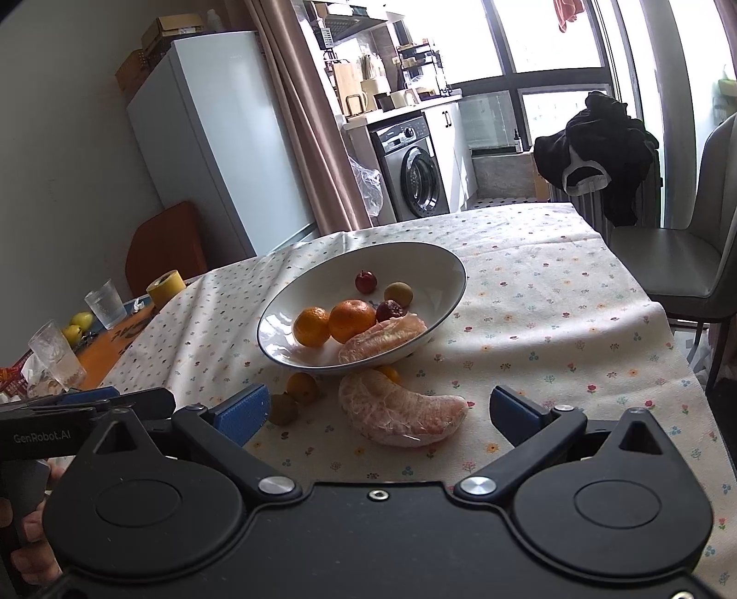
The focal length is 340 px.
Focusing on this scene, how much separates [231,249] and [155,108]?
25.78 inches

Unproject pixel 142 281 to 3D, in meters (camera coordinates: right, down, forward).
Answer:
(-0.950, -0.091, 1.150)

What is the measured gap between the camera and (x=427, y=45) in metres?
2.167

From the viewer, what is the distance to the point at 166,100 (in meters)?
0.884

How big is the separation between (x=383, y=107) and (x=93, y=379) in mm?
2002

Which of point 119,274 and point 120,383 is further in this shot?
point 119,274

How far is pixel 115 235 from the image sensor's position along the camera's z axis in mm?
1119

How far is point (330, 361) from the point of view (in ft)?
1.002

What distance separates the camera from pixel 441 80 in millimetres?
2289

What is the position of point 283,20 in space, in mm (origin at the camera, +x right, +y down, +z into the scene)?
(-378, -1130, 982)

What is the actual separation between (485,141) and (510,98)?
0.451 metres

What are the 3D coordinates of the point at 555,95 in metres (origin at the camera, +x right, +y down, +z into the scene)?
(1.379, -1.623, 2.046)

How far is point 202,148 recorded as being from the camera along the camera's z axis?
942 millimetres

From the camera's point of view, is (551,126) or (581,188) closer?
(581,188)

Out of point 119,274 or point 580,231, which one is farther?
point 119,274

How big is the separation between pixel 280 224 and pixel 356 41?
2.142 meters

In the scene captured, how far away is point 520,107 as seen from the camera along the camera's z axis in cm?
222.8

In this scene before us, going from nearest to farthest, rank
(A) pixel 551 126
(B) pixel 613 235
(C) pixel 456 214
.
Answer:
(C) pixel 456 214 → (B) pixel 613 235 → (A) pixel 551 126

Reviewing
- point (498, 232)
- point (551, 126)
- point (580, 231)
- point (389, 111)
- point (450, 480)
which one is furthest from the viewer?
point (551, 126)

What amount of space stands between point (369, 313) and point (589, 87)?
272.0 cm

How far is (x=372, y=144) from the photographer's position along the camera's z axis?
61.79 inches

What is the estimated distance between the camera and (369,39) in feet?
7.507

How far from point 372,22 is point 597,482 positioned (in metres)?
2.606
